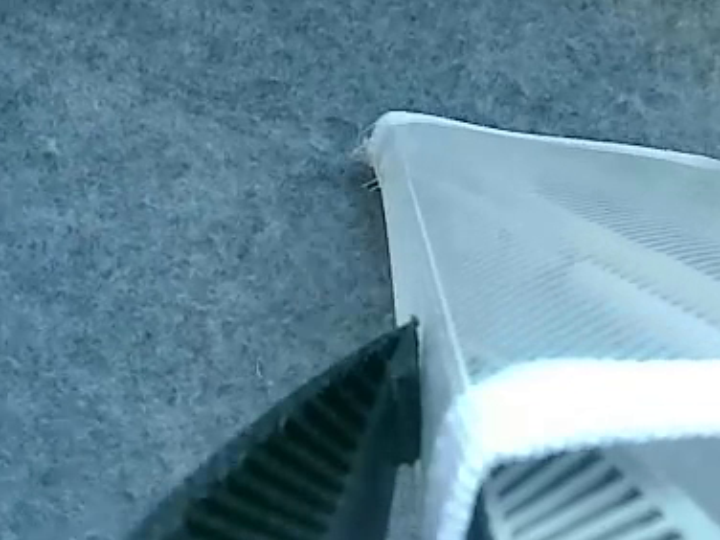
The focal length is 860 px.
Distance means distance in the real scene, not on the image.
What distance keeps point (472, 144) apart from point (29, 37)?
15.8cm

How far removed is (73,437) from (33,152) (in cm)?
9.9

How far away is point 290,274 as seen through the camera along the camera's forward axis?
0.991ft

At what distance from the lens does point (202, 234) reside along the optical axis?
1.001 feet

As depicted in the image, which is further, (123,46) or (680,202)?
(123,46)

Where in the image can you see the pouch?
[663,263]

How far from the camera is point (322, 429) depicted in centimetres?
11.3

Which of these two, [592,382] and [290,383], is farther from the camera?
[290,383]

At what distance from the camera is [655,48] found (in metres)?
0.29

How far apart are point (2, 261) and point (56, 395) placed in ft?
0.16

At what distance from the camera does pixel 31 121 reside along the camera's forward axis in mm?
310

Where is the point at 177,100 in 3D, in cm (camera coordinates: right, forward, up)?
(-6.3, 30.5, 5.9)

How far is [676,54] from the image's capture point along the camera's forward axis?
287 millimetres

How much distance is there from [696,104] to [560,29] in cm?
5.4

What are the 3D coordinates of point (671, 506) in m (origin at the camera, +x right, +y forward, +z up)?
(0.034, 0.093, -0.026)

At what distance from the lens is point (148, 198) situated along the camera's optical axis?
12.07 inches

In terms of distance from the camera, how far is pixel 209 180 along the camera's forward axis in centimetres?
30.4

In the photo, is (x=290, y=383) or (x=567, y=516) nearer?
(x=567, y=516)
